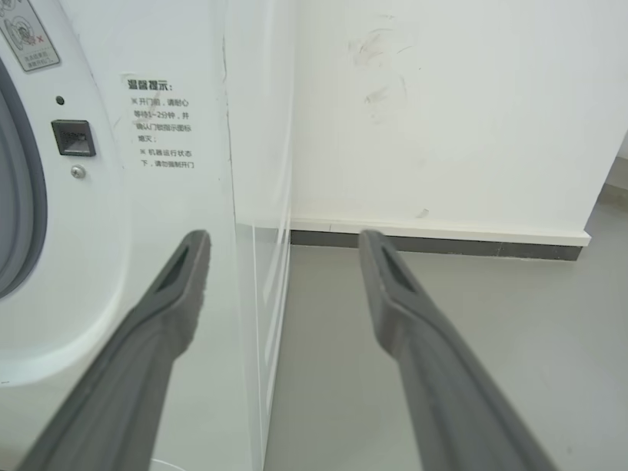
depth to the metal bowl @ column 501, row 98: Can't see any metal bowl.
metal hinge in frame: No.
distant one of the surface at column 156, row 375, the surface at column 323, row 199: The surface at column 323, row 199.
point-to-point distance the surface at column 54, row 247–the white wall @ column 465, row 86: 29.2 inches.
